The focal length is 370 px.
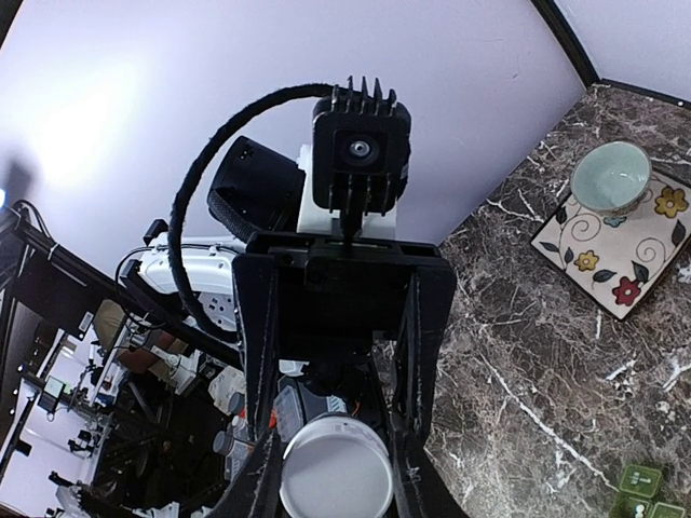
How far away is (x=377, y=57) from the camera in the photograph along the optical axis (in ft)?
1.853

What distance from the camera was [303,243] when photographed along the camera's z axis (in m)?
0.188

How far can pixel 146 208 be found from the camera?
64.2 centimetres

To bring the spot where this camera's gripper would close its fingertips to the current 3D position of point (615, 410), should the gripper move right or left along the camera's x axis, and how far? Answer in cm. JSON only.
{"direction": "right", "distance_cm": 30.4}

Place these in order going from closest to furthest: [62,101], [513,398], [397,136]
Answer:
[397,136] < [513,398] < [62,101]

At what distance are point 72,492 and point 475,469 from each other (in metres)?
1.021

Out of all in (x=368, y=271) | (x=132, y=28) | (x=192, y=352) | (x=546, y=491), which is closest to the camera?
(x=368, y=271)

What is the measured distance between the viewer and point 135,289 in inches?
16.12

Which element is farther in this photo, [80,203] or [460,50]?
[80,203]

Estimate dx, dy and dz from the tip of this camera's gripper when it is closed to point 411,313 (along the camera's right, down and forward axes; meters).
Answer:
(0.032, -0.029, 0.060)

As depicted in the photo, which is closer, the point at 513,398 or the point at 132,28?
the point at 513,398

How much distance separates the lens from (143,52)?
50.0 cm

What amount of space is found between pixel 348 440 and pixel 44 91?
2.502ft

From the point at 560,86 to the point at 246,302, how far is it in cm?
77.6

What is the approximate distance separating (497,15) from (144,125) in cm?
67.4

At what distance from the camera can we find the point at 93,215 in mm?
626

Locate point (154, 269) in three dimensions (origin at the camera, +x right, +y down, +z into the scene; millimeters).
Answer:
(-210, 11, 396)

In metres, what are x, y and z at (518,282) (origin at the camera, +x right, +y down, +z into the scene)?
(0.274, 0.033, 0.508)

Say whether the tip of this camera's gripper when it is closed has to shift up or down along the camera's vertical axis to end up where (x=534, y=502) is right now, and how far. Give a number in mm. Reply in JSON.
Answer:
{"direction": "down", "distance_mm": 218}

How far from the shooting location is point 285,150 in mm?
627

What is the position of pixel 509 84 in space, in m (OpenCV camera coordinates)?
(0.333, -0.336, 0.603)

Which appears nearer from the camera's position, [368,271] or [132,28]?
[368,271]

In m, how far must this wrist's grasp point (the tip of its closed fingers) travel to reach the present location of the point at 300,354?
0.105

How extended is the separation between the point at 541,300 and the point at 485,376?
13.1cm

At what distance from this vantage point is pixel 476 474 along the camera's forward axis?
0.388m

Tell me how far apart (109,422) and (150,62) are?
308.2cm

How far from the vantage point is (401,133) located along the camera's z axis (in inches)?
5.20
